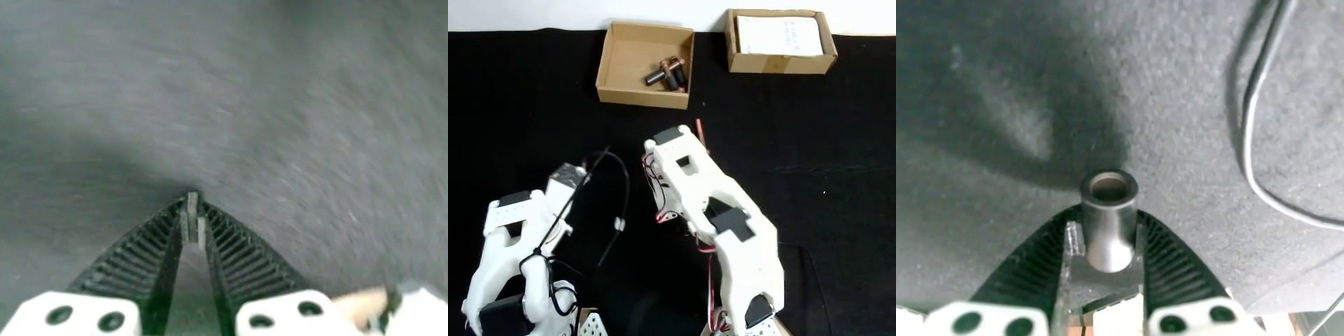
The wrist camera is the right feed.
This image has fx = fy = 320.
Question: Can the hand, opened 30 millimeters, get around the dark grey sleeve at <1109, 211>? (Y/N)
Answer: Y

